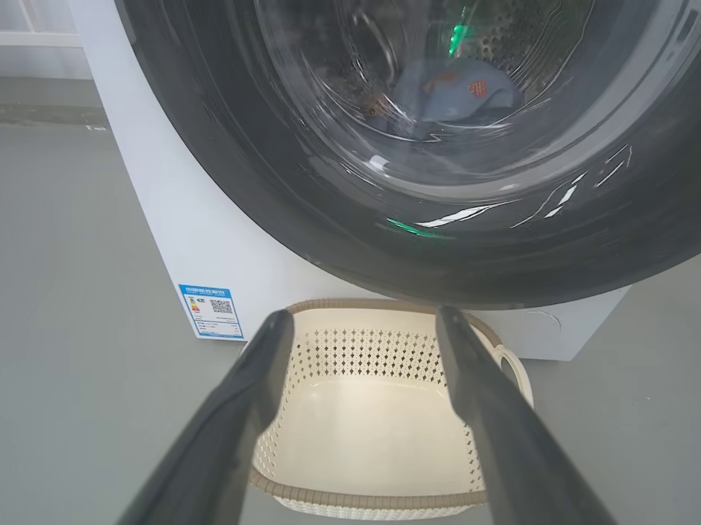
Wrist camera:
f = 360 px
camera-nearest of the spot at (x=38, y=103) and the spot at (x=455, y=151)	spot at (x=455, y=151)
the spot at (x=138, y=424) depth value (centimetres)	43.7
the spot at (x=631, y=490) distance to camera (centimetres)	38.3
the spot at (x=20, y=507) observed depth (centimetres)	36.4
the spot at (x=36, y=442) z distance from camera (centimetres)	41.3
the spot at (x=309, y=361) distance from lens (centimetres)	46.9
